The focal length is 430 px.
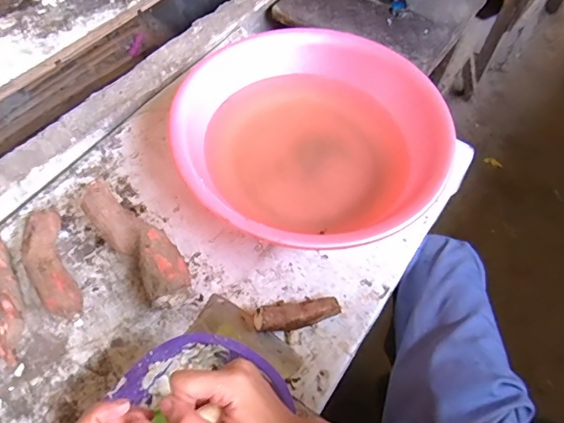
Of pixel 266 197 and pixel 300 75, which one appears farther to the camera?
pixel 300 75

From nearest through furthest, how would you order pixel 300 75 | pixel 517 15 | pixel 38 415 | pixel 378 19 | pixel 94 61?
pixel 38 415, pixel 300 75, pixel 378 19, pixel 517 15, pixel 94 61

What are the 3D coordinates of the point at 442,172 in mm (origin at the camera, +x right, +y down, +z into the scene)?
(217, -54, 591)

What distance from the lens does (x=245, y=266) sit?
2.097 feet

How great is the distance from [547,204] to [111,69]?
1687 millimetres

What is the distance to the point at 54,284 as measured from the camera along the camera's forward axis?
569 millimetres

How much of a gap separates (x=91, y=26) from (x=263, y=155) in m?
0.471

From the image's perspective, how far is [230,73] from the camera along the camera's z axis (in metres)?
0.726

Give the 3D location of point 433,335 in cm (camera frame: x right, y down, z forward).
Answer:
(20.9, 17.2, 60.4)

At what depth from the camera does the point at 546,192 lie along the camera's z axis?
4.906ft

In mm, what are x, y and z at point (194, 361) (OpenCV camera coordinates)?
(-109, 184, 529)

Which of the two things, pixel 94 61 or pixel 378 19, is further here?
pixel 94 61

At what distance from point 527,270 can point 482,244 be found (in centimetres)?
15.8

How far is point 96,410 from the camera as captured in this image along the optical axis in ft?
0.915

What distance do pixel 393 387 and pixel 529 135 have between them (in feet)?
4.454

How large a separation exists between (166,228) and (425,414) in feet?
1.454

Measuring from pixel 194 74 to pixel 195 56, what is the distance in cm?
21.1

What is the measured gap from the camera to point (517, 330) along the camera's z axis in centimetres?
139.2

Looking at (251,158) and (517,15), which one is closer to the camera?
(251,158)

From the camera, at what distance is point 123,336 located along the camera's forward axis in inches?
22.82

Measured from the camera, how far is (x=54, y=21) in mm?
849

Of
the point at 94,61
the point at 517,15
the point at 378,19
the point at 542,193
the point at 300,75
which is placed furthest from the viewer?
the point at 94,61

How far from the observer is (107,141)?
751mm
